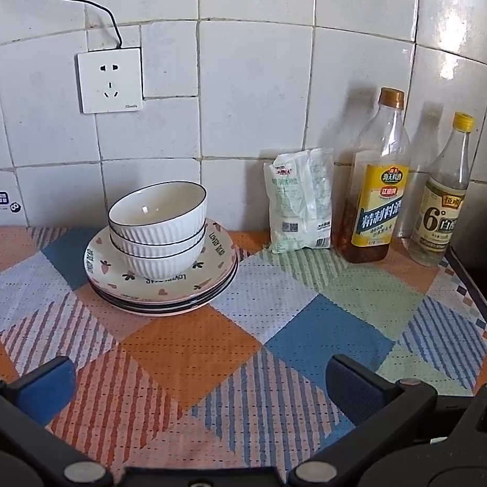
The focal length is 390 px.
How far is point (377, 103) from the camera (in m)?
0.489
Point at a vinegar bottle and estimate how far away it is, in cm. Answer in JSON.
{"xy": [382, 160], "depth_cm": 47.4}
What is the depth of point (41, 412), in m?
0.105
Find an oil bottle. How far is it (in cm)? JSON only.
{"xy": [448, 179], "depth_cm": 48.2}
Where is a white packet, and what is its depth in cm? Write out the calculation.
Position in the image: (300, 179)
Edges: (297, 152), (304, 247)
Size in pixels = √((304 − 297)² + (247 − 152)²) = 95 px
True size ≈ 14.1 cm
Depth = focal length × true size / size in pixels = 390 × 14.1 / 95 = 57.9 cm
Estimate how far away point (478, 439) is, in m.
0.056
